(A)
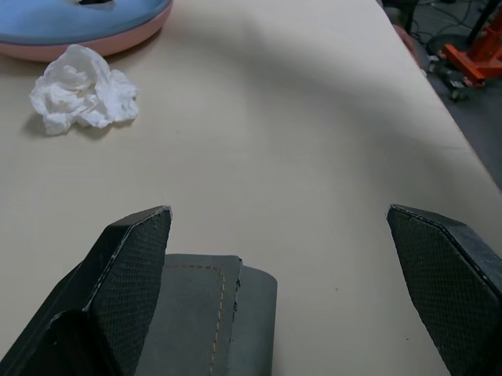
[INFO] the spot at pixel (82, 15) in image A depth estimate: 32 cm.
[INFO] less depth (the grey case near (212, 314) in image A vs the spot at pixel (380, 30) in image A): The grey case near (212, 314) in image A.
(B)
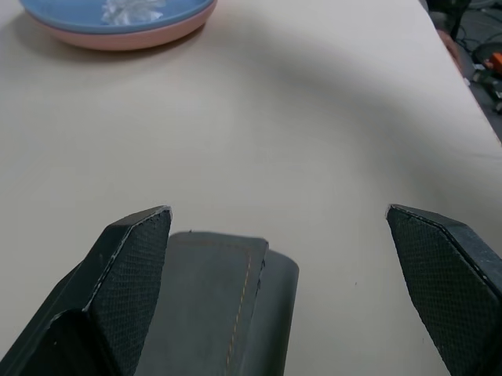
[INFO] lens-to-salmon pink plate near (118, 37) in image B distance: 26 cm.
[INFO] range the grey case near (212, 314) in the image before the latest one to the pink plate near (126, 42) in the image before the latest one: 25 cm.
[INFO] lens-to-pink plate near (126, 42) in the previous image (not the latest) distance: 27 cm.
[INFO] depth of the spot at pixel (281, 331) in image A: 14 cm.
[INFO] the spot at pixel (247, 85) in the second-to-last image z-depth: 26 cm.
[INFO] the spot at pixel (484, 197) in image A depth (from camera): 19 cm.
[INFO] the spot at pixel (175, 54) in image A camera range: 28 cm.
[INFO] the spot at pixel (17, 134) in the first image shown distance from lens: 22 cm.
